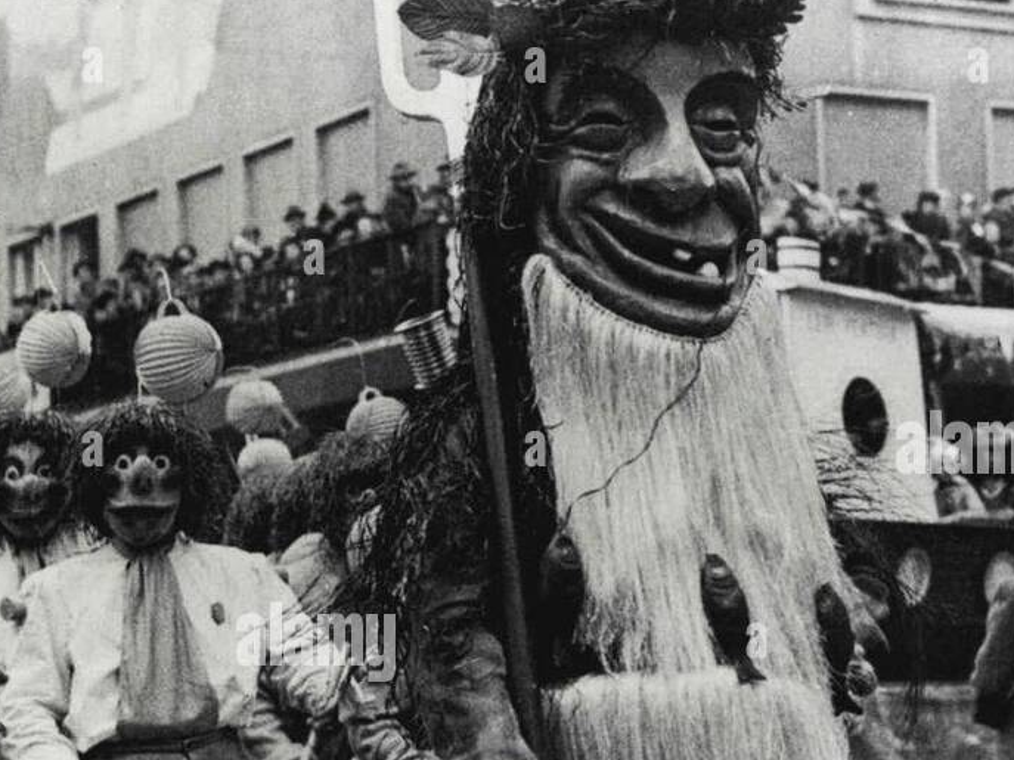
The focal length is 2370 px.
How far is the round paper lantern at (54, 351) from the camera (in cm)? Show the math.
Endpoints: (55, 309), (55, 393)
Actual span ≈ 28.9 cm
Span in pixels = 393 - 309 = 84 px
Distance = focal length * actual span / span in pixels = 2370 * 28.9 / 84 = 815.4 cm
